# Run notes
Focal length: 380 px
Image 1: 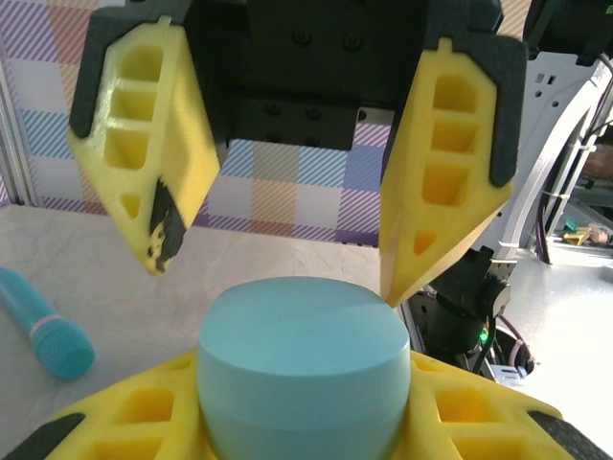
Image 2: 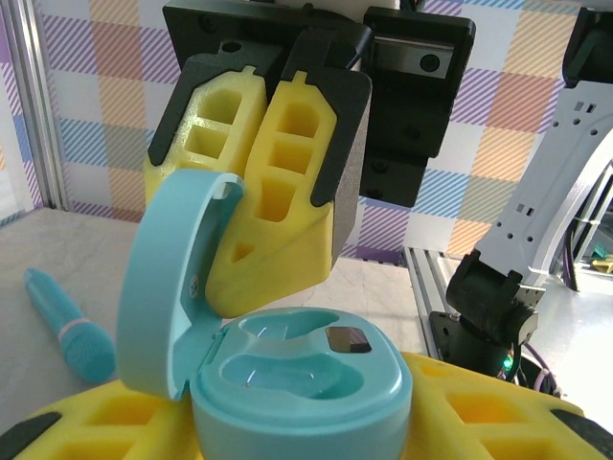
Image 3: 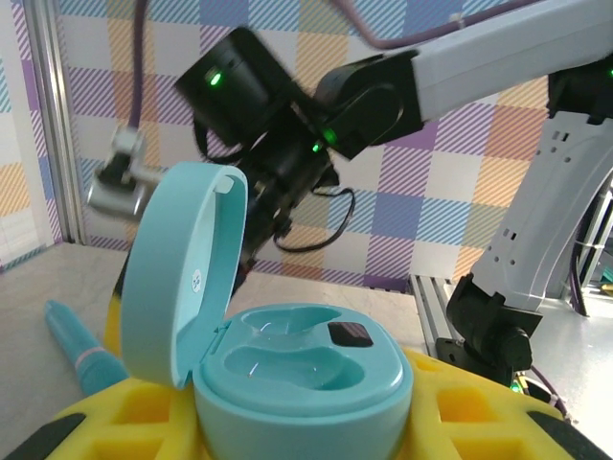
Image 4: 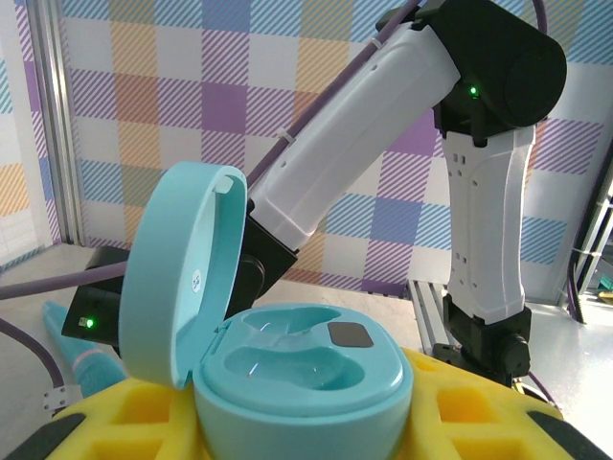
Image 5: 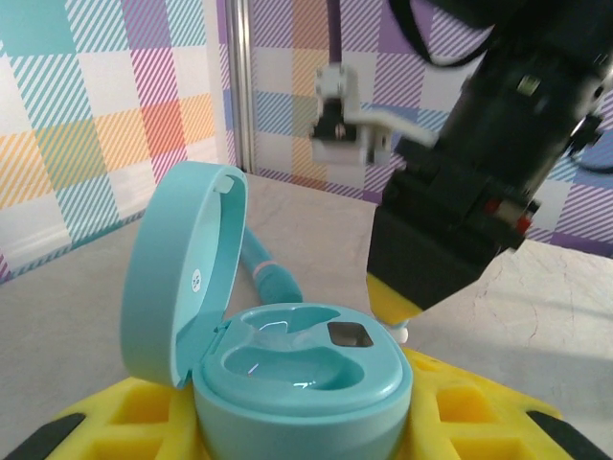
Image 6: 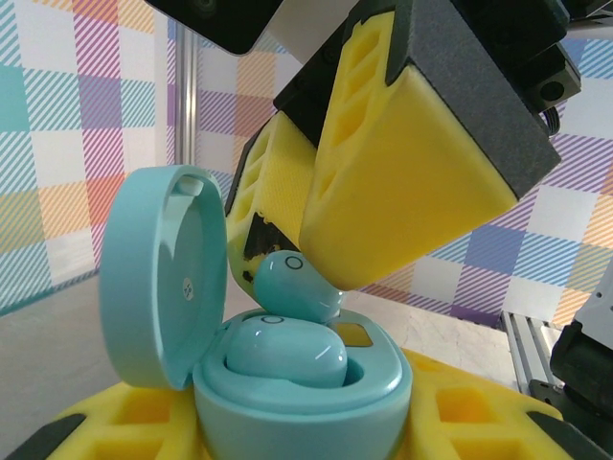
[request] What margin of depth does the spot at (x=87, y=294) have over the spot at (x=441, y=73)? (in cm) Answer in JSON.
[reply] {"estimate_cm": 55.6}
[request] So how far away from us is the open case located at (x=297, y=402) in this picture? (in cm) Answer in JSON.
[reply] {"estimate_cm": 5.1}
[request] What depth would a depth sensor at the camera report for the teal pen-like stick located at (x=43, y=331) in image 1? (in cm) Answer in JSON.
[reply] {"estimate_cm": 38.2}
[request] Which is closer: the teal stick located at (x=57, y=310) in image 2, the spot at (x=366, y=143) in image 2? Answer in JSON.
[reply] {"estimate": "spot at (x=366, y=143) in image 2"}
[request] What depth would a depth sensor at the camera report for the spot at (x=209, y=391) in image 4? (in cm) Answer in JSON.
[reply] {"estimate_cm": 6.9}
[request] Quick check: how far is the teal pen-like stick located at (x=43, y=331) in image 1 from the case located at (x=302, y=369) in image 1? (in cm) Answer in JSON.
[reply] {"estimate_cm": 42.6}
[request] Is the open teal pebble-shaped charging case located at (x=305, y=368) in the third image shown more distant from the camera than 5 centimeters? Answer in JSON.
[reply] {"estimate": true}
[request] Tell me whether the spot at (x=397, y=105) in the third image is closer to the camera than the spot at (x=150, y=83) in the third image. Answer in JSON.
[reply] {"estimate": true}
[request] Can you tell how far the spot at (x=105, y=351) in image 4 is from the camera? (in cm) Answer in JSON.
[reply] {"estimate_cm": 48.6}
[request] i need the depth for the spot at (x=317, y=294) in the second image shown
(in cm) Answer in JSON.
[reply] {"estimate_cm": 57.4}
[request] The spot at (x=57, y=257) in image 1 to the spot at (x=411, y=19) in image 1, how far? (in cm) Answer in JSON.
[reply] {"estimate_cm": 61.8}
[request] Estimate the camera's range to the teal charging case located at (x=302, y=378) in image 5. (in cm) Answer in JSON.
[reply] {"estimate_cm": 6.2}
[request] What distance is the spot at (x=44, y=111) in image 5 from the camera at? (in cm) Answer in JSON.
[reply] {"estimate_cm": 50.1}
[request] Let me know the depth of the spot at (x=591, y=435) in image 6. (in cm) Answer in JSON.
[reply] {"estimate_cm": 39.0}
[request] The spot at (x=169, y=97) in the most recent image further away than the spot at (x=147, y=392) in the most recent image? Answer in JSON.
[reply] {"estimate": true}
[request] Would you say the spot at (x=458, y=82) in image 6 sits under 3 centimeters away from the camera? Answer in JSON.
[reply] {"estimate": false}
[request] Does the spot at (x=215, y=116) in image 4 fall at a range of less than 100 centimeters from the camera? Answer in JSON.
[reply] {"estimate": true}
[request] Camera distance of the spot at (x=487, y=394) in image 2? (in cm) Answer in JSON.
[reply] {"estimate_cm": 7.3}
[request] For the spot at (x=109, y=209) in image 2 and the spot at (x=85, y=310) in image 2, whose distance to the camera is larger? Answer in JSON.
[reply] {"estimate": "spot at (x=109, y=209) in image 2"}
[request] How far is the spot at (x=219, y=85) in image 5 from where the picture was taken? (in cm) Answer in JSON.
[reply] {"estimate_cm": 78.7}
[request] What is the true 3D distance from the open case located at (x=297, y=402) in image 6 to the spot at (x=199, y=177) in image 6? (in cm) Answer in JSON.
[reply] {"estimate_cm": 4.0}
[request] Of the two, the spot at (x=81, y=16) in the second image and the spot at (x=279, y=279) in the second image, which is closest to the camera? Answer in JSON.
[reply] {"estimate": "spot at (x=279, y=279) in the second image"}
